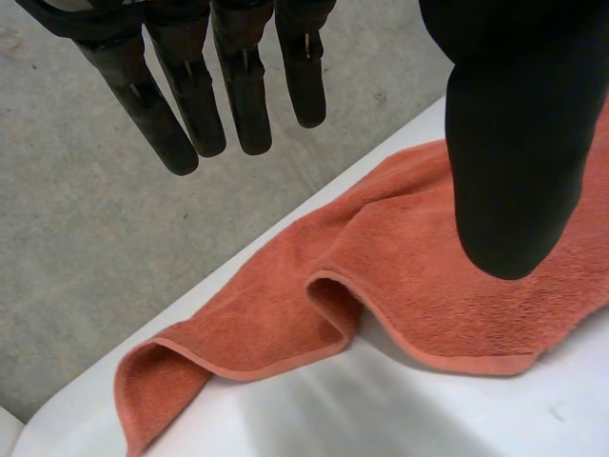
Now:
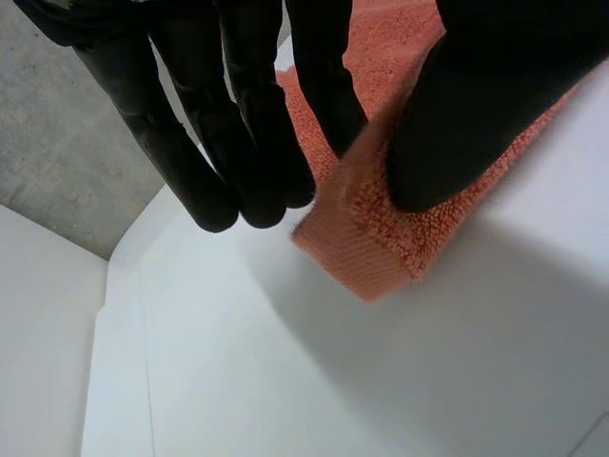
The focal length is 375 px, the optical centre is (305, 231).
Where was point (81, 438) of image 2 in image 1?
out of view
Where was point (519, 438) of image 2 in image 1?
out of view
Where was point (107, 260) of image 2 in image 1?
[24, 423]
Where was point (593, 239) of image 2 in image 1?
out of view
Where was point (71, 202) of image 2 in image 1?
[11, 358]
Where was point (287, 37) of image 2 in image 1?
[254, 241]
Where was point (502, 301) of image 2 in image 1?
out of view
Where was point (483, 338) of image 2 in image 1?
out of view
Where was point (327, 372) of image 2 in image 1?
out of view
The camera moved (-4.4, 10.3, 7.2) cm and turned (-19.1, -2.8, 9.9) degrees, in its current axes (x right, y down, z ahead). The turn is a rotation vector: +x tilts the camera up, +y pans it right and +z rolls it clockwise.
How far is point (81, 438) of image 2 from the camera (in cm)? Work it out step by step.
Same point in image 1: out of view, so can't triangulate
Estimated depth ≈ 26.8 cm
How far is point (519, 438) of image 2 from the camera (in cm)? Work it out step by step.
Same point in image 1: out of view, so can't triangulate
Estimated depth ≈ 9.5 cm
